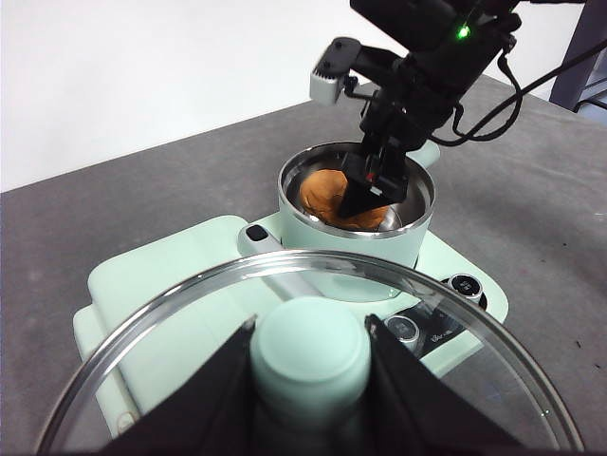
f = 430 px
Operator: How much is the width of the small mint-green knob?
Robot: about 28 mm
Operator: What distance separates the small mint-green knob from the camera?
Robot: about 92 mm
